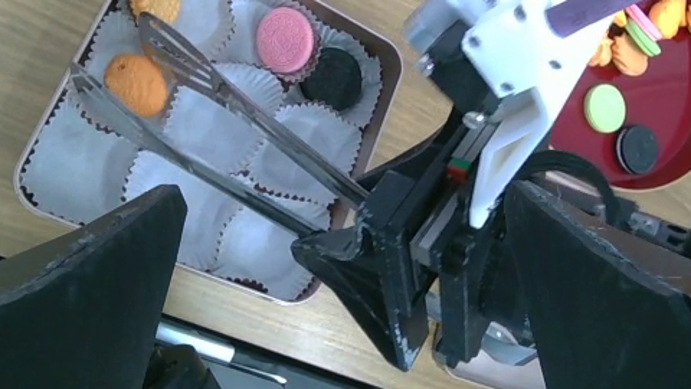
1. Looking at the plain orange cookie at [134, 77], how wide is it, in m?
approx. 0.030 m
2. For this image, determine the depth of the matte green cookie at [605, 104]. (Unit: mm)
approx. 498 mm
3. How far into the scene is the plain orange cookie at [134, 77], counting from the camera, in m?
approx. 0.344 m
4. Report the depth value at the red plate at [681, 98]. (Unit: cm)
approx. 55.0 cm
